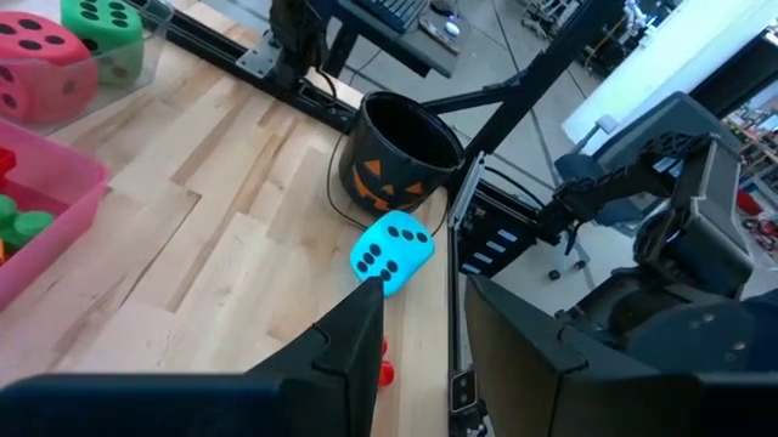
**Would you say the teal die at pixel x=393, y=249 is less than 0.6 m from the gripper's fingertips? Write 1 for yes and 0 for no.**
1

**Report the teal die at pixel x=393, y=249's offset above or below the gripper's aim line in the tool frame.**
down by 0.139 m

